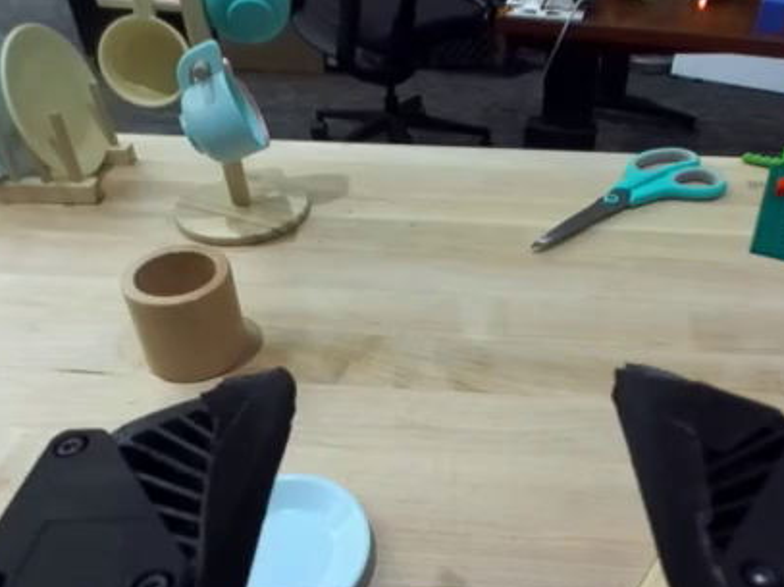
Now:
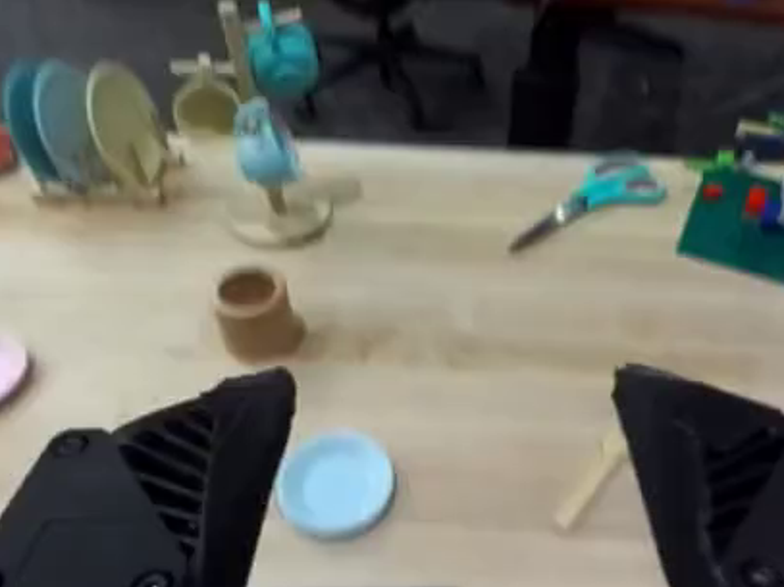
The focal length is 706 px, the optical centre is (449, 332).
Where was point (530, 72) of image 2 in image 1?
[545, 120]
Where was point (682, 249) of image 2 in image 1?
[758, 248]
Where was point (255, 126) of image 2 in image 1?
[203, 69]
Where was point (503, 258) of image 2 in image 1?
[526, 259]
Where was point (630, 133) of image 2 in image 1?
hidden
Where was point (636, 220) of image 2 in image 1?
[693, 218]
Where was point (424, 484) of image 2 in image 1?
[417, 549]
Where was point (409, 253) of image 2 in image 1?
[404, 252]
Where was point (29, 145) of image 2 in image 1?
out of view
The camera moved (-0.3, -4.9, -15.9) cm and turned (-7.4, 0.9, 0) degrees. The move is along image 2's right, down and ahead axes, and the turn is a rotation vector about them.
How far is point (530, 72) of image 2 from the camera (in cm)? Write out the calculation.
Match in image 1: (545, 120)
Lens distortion: small
Corrected for the turn = (545, 120) rotated by (7.4, -0.9, 0) degrees = (538, 17)
Disparity in y = 17 − 72 = -55 px
Pixels from centre = 17 − 332 = -315 px
Depth = (focal length × move down − pixels from centre × move ahead) ÷ disparity = (706 × (-4.9) − (-315) × (-15.9)) ÷ (-55) = (-3459.4 − 5008.5) ÷ (-55) = -8467.9 ÷ (-55) = 154.0 cm
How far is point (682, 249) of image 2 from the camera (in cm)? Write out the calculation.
Match in image 1: (758, 248)
Lens distortion: small
Corrected for the turn = (758, 248) rotated by (7.4, -0.9, 0) degrees = (752, 154)
Disparity in y = 154 − 249 = -95 px
Pixels from centre = 154 − 332 = -178 px
Depth = (focal length × move down − pixels from centre × move ahead) ÷ disparity = (706 × (-4.9) − (-178) × (-15.9)) ÷ (-95) = (-3459.4 − 2830.2) ÷ (-95) = -6289.6 ÷ (-95) = 66.2 cm
